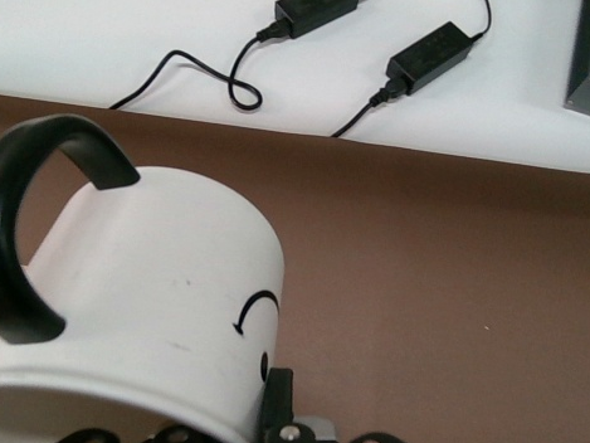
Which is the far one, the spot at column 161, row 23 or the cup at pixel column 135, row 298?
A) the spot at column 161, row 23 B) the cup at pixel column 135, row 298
A

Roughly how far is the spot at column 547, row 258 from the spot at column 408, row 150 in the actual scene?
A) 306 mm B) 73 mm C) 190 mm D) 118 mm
C

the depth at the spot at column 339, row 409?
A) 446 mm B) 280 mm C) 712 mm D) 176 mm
A

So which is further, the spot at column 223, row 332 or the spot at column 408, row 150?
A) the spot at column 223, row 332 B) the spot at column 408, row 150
B

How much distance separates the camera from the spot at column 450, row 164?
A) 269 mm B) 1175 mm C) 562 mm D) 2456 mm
C

